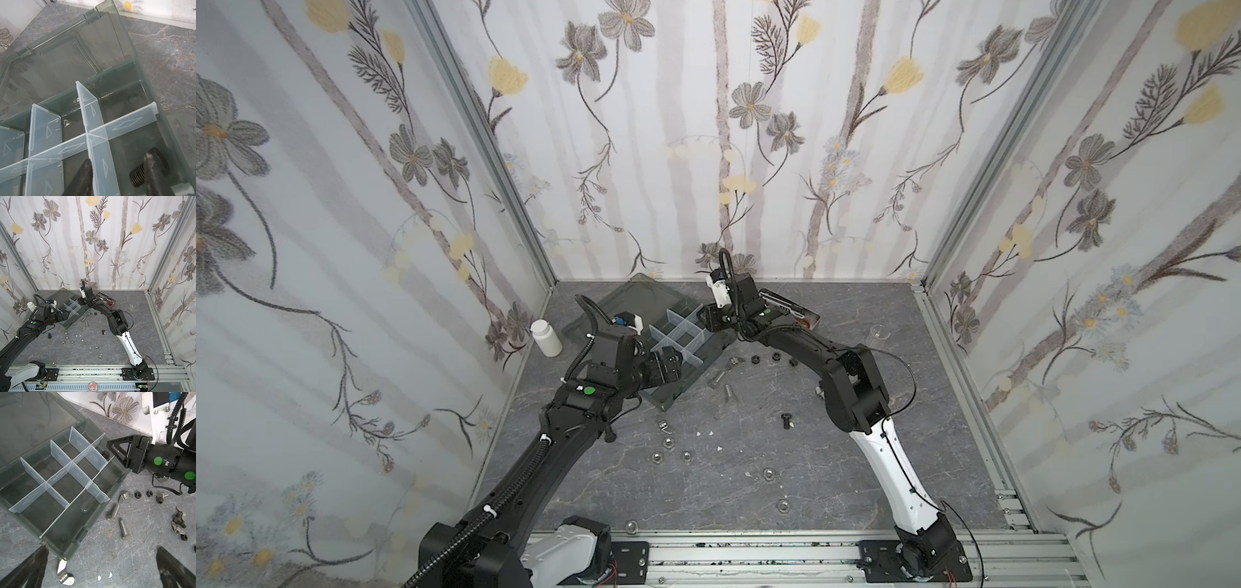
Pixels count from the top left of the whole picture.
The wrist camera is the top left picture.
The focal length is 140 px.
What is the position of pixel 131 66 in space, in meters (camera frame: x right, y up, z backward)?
(0.045, 0.039, -0.178)

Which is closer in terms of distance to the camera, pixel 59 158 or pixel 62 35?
pixel 59 158

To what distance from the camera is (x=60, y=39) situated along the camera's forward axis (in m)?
0.330

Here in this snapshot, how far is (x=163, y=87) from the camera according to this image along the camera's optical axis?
7.17 inches

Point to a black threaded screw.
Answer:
(136, 177)

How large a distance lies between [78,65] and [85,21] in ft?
0.368

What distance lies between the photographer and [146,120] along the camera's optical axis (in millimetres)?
155

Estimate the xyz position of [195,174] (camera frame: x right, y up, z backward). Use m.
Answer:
(0.100, -0.074, -0.136)

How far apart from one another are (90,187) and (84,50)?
0.764 ft

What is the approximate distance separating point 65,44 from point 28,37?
0.164m

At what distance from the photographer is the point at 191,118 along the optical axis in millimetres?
154

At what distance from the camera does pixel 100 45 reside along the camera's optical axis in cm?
26.3

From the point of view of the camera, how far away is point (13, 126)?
0.242 m

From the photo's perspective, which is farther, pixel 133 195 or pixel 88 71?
pixel 88 71

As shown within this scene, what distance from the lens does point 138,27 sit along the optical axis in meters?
0.243

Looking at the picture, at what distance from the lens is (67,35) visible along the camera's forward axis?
0.324m

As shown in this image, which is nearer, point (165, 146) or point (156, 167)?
point (156, 167)

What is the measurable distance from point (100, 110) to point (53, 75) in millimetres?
139
